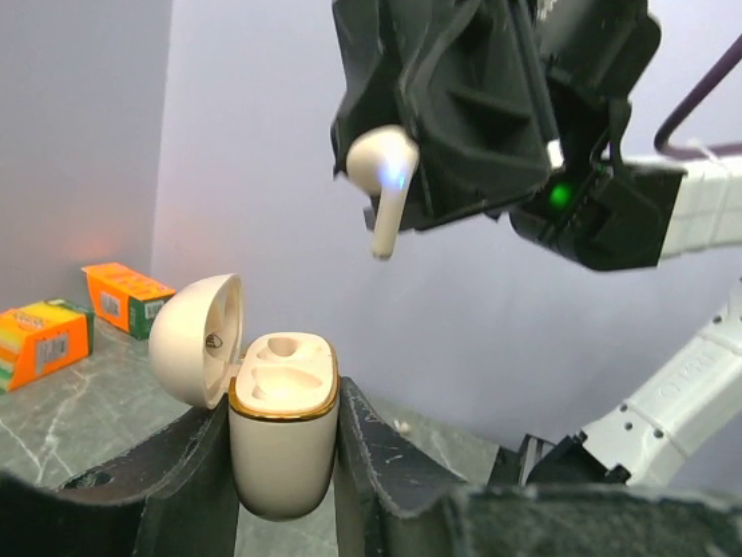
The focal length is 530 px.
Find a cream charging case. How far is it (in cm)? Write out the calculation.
Pixel: (280, 387)
Edges: (191, 285), (327, 485)
Apparent size = √((327 − 191)² + (485 − 285)²) = 242 px
Actual size ≈ 5.1 cm
Distance = focal length × actual size ÷ apparent size = 530 × 5.1 ÷ 242 = 11.2 cm
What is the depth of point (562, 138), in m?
0.291
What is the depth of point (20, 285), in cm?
78.1
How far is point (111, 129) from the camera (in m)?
0.815
